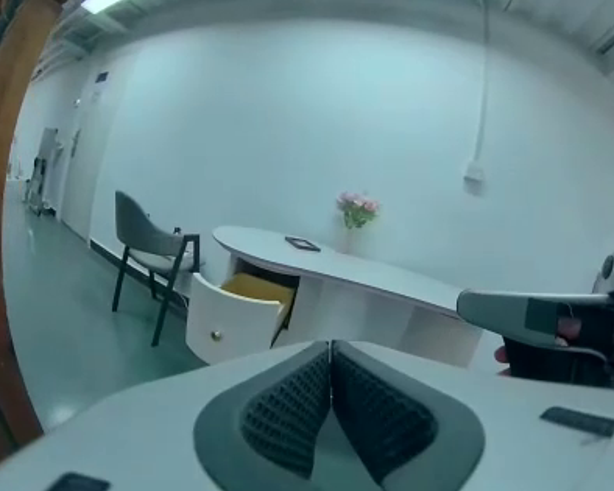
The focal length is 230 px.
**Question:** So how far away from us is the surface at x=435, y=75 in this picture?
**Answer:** 1.07 m

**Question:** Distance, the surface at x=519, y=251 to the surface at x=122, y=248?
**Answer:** 3.05 m

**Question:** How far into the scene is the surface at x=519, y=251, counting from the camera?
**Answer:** 1.03 m

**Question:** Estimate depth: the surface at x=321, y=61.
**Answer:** 1.25 m

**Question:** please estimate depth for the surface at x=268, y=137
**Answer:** 1.39 m

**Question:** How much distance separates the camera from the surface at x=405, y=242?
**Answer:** 1.21 m

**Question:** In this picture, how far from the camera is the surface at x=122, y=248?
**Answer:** 1.94 m

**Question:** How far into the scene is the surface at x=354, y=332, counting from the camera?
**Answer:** 1.34 m

